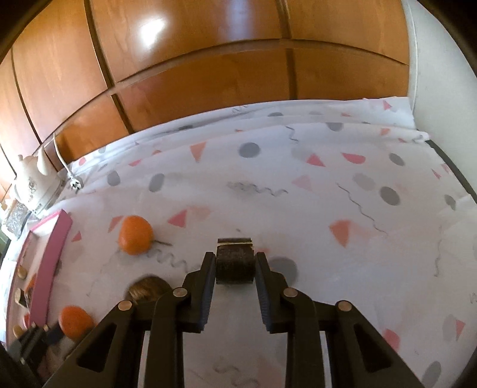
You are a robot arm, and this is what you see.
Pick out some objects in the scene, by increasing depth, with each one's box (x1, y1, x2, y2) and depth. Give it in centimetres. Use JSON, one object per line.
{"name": "brown round object", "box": [125, 275, 172, 304], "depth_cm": 11.7}
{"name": "orange fruit", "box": [118, 215, 154, 255], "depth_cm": 15.1}

